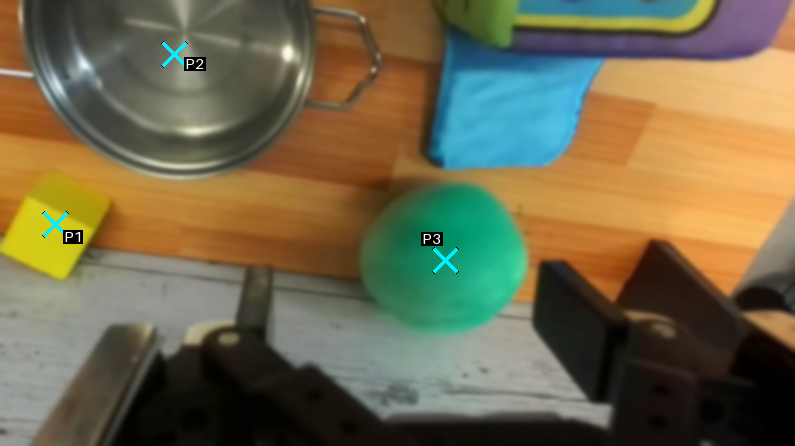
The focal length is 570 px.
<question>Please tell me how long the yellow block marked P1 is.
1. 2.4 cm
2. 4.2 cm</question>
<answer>2</answer>
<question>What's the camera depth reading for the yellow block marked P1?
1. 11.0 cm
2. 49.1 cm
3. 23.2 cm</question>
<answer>3</answer>
